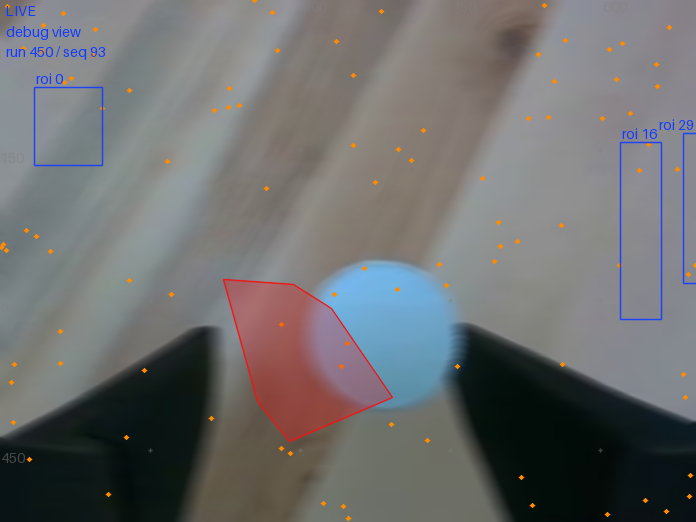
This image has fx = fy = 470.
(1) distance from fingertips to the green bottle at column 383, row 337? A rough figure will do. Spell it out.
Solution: three centimetres
